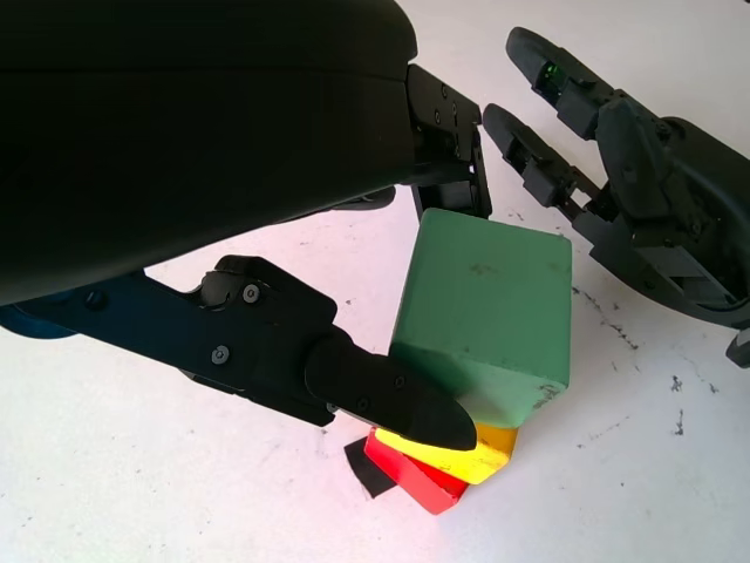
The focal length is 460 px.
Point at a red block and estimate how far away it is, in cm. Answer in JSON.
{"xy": [430, 487], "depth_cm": 21.2}
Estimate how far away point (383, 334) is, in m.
0.271
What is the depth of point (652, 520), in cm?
23.4
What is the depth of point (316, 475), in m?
0.236
